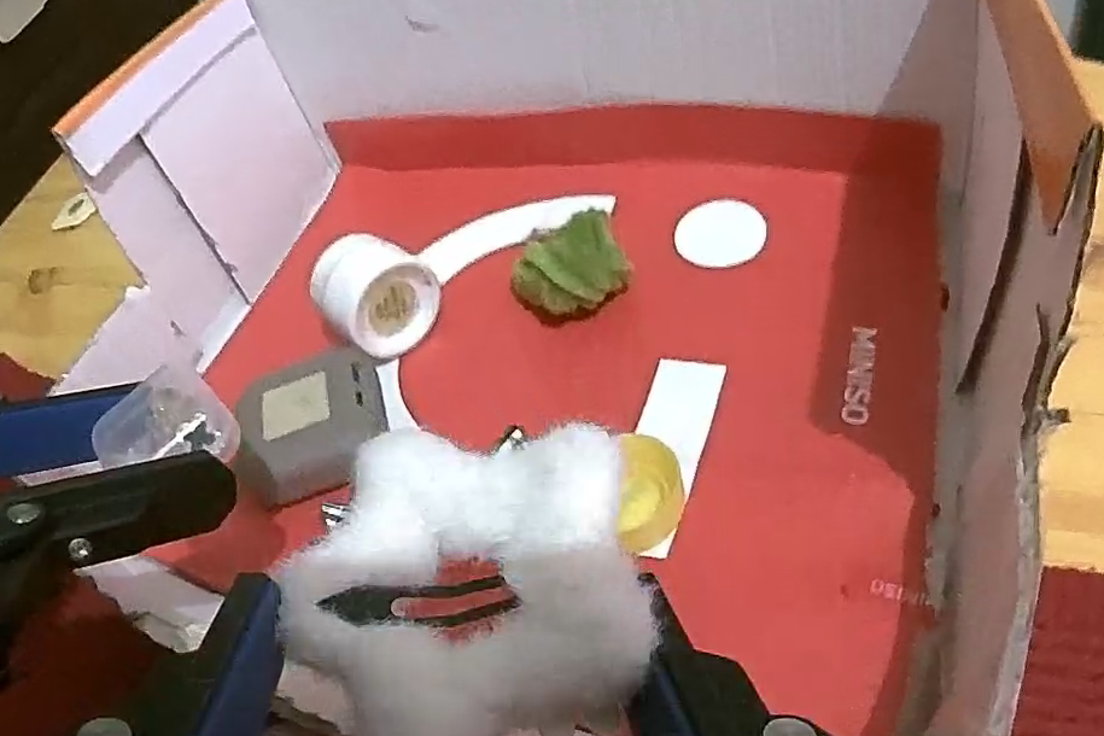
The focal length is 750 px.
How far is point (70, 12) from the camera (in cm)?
123.6
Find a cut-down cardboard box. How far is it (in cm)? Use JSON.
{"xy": [839, 62], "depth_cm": 19.6}
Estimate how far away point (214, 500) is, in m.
0.156
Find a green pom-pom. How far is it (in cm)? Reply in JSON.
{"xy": [570, 269], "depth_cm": 22.2}
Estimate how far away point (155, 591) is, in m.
0.193
